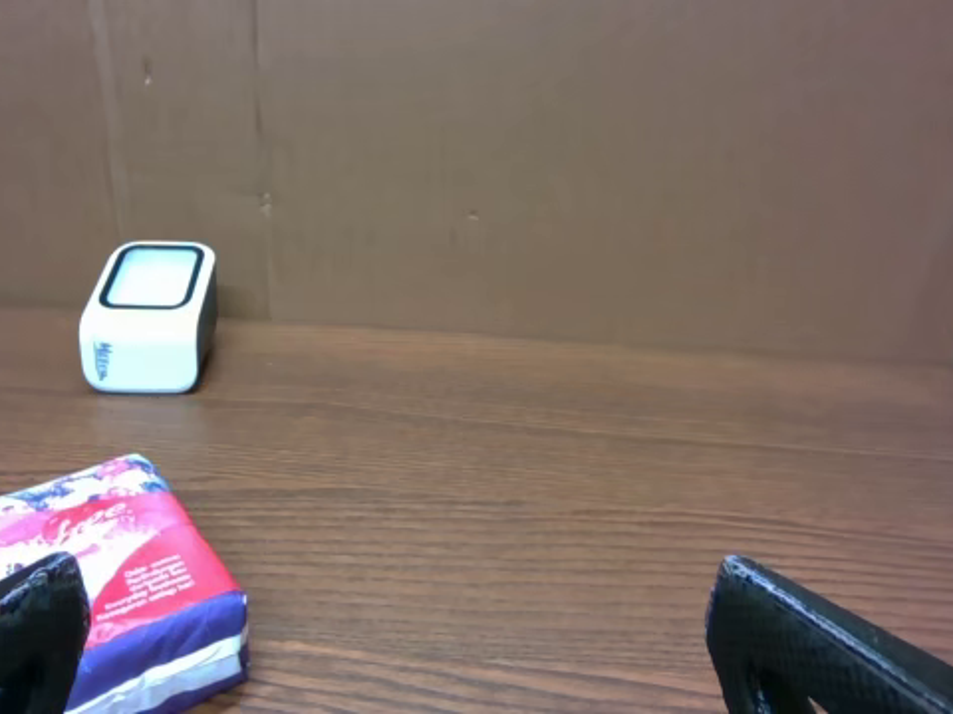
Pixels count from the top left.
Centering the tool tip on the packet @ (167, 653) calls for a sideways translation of 88 millimeters left.
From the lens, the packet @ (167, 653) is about 247 millimeters away.
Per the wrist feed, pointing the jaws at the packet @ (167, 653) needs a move down.
